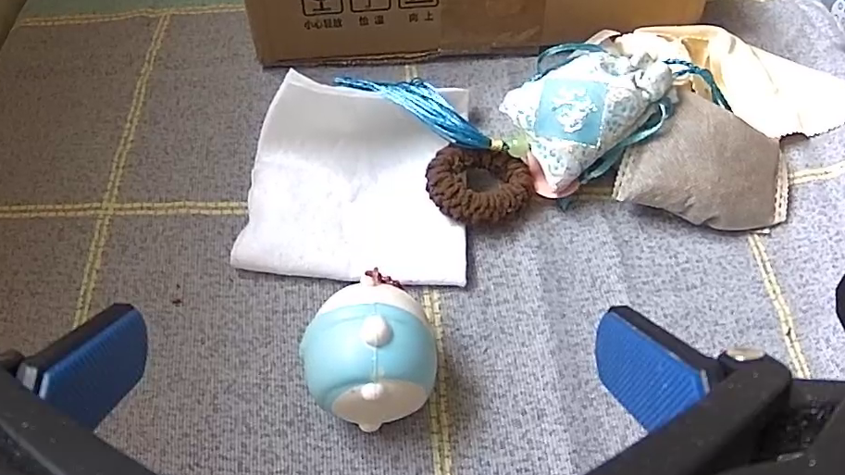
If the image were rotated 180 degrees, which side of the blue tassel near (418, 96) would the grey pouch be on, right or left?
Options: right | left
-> left
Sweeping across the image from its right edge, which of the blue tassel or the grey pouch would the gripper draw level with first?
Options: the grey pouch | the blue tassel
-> the grey pouch
